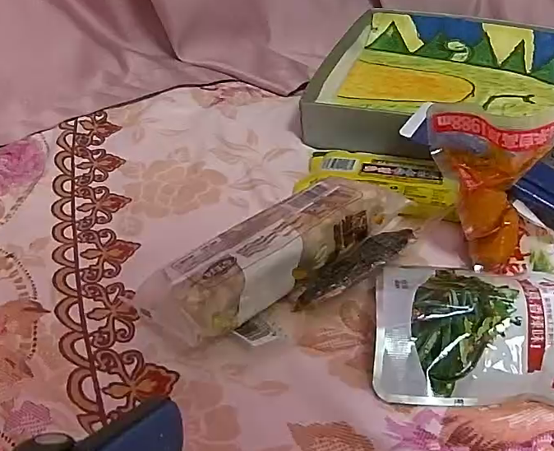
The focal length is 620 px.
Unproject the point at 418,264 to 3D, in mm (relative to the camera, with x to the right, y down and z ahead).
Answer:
(78, 21, 331)

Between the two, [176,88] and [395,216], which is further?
[176,88]

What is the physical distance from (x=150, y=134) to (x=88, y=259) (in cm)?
14.5

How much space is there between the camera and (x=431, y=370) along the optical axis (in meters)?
0.26

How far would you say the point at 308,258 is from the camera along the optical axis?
0.985ft

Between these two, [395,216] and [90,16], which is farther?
[90,16]

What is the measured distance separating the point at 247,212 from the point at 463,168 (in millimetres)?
133

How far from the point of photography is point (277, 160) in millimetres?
429

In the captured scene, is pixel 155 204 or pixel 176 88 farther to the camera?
pixel 176 88

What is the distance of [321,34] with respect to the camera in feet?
2.05

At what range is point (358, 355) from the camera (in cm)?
27.4

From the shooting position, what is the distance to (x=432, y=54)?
1.920ft

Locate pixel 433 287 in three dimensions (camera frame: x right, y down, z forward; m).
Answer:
(0.074, 0.029, 0.281)

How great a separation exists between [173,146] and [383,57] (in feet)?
0.83

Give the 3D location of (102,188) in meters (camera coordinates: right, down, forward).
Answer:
(-0.116, -0.025, 0.394)

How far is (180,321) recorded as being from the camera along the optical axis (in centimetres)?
26.8

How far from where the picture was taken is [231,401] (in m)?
0.26

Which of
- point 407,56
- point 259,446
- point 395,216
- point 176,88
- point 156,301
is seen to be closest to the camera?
point 259,446

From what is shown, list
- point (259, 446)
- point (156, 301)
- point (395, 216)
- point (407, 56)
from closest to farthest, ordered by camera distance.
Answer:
1. point (259, 446)
2. point (156, 301)
3. point (395, 216)
4. point (407, 56)

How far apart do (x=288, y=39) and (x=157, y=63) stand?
0.479 ft

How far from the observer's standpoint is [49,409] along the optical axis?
9.71 inches

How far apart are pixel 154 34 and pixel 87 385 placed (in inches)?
15.65
